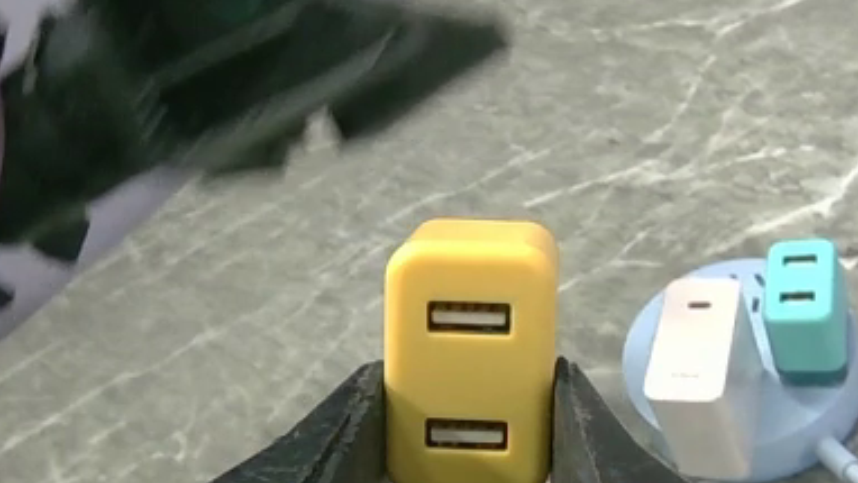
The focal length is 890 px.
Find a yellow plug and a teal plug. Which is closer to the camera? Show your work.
Yellow plug: at (470, 288), depth ≈ 13.0 cm
Teal plug: at (805, 295), depth ≈ 32.8 cm
Compare the depths: 13.0 < 32.8
Answer: yellow plug
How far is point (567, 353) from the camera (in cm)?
45.0
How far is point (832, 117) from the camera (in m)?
0.488
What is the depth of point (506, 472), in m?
0.135
